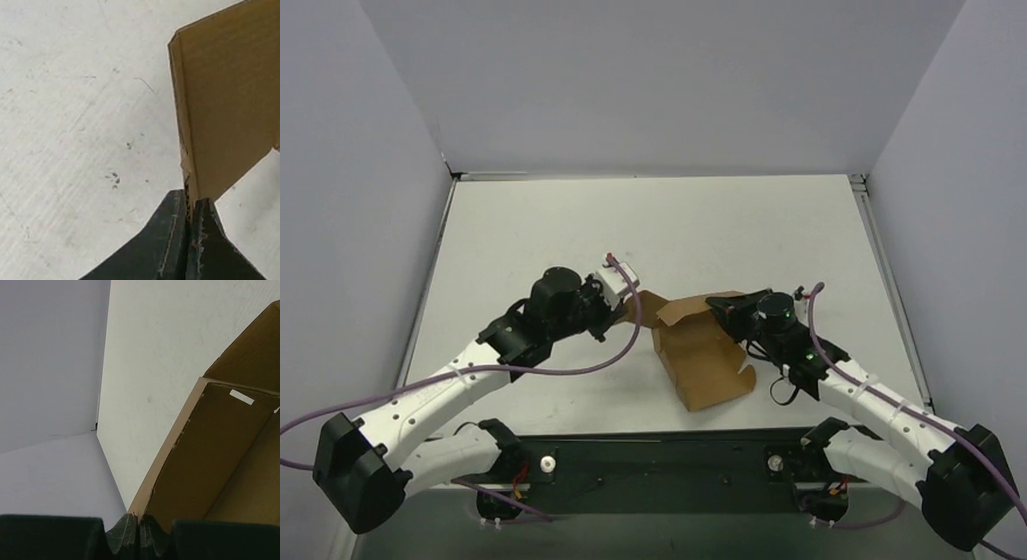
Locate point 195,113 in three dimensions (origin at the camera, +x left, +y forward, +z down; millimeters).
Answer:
(-17, 147, -8)

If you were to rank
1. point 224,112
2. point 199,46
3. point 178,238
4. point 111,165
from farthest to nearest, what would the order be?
point 111,165 > point 224,112 > point 199,46 > point 178,238

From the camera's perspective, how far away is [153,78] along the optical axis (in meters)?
0.351

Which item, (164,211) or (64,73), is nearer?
(164,211)

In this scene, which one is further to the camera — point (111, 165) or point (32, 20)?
point (32, 20)

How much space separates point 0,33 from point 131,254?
12.83 inches

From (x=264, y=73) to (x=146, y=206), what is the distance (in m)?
0.186

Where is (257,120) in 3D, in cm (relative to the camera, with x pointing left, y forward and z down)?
(-4.5, 17.7, -0.7)

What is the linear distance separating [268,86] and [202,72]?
3.8cm

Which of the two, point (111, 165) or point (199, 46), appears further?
point (111, 165)

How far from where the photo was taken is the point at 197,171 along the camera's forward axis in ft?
0.525

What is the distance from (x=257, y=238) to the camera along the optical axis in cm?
30.9

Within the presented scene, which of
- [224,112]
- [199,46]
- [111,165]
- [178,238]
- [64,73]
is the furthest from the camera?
[64,73]

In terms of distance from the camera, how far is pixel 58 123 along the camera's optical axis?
358mm

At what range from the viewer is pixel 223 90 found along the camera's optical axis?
151 millimetres

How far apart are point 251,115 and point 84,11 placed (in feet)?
0.777

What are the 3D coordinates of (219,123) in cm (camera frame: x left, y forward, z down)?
(-2.7, 15.9, -0.6)

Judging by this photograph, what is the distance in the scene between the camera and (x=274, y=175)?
315 millimetres

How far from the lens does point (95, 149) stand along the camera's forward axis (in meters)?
0.347

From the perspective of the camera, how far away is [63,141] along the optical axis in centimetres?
35.4

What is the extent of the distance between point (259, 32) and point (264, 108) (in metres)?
0.037

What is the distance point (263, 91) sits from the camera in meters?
0.167

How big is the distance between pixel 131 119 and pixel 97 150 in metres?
0.033
